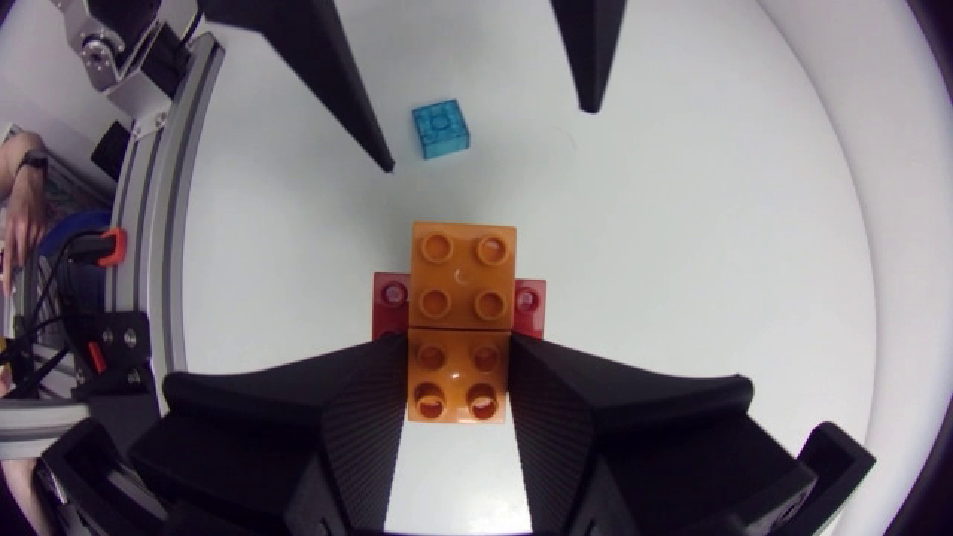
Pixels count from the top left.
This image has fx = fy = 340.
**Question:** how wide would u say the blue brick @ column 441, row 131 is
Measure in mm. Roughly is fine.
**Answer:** 31 mm

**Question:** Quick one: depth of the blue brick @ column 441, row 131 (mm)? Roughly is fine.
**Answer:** 209 mm

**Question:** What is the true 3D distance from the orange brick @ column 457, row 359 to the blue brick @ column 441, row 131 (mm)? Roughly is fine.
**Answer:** 154 mm

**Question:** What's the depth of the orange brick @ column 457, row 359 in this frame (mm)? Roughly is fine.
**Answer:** 102 mm

